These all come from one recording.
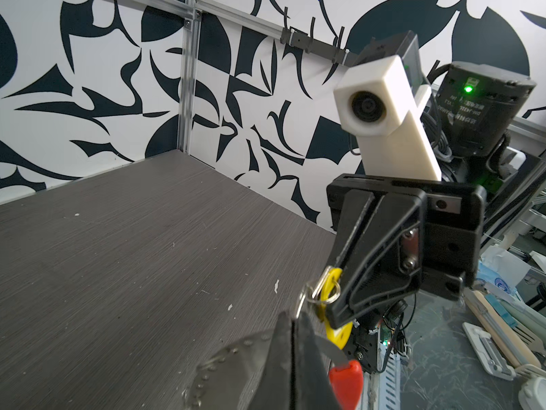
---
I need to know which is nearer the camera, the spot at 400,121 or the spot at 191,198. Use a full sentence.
Looking at the spot at 400,121 and the spot at 191,198, what sits nearer the lens is the spot at 400,121.
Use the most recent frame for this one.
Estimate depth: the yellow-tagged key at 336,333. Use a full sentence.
Seen from the camera, the yellow-tagged key at 336,333 lies at a depth of 12.5cm.
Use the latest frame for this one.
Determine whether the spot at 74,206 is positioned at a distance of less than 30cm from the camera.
no
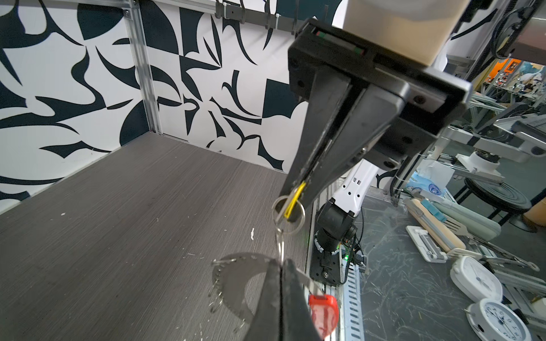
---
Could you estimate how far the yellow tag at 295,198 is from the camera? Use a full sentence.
The scene depth at the yellow tag at 295,198 is 9.8cm.
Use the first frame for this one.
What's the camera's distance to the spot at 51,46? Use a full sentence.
The distance from the camera to the spot at 51,46 is 49.7cm.
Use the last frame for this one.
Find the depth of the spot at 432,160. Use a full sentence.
The z-distance from the camera to the spot at 432,160 is 73.3cm.
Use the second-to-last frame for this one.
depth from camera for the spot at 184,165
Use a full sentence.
Looking through the camera, the spot at 184,165 is about 81.5cm away.
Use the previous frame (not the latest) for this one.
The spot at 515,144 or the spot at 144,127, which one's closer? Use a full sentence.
Of the spot at 144,127 and the spot at 515,144, the shallower in depth is the spot at 515,144.
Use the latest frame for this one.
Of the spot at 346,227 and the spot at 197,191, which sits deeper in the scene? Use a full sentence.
Of the spot at 346,227 and the spot at 197,191, the camera is farther from the spot at 197,191.
